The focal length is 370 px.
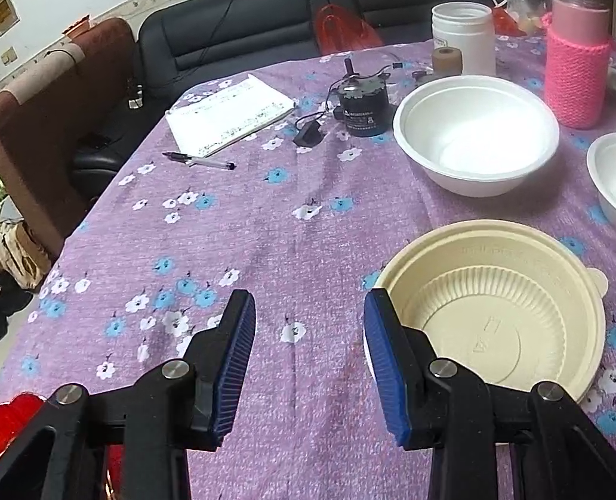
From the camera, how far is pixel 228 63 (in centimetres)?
129.0

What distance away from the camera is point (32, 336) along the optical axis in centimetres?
30.2

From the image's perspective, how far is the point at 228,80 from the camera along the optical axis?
609 mm

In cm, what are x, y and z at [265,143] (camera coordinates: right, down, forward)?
(-5.3, -13.0, 43.7)

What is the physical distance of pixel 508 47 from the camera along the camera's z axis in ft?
1.523

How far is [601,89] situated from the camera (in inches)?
10.61

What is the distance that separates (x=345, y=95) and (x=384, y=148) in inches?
2.86

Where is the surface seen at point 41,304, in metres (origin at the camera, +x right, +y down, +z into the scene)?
(-0.297, 0.071, 0.332)

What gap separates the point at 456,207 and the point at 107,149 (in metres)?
1.242

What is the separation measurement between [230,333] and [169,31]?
1600 millimetres

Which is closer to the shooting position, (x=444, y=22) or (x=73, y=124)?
(x=444, y=22)

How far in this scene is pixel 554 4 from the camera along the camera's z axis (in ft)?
0.800

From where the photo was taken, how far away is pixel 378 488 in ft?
0.577

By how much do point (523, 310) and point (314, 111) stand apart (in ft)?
1.160

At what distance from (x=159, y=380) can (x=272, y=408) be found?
0.167 meters

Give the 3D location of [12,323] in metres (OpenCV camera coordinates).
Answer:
(-1.517, 0.442, 1.430)

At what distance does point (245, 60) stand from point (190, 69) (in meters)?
0.253

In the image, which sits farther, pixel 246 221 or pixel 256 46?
pixel 256 46

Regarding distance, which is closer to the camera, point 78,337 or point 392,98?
point 78,337

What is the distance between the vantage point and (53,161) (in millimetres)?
1090

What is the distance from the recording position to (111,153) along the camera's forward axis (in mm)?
1138

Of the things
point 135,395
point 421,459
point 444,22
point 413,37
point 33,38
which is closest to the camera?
point 135,395

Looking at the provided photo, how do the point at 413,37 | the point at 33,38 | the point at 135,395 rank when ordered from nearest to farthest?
the point at 135,395
the point at 413,37
the point at 33,38
